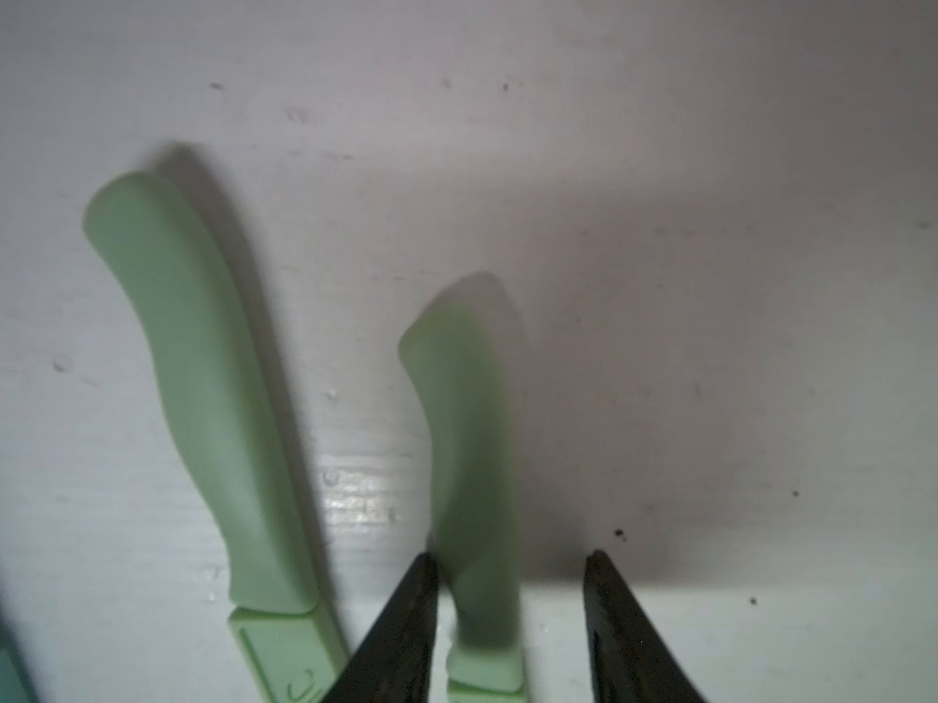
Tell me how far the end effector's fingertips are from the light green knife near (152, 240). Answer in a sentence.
The gap between the jaw tips and the light green knife near (152, 240) is about 9.6 centimetres.
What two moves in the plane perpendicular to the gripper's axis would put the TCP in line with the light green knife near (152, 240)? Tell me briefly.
Move the gripper 6.2 centimetres left and 7.3 centimetres up.
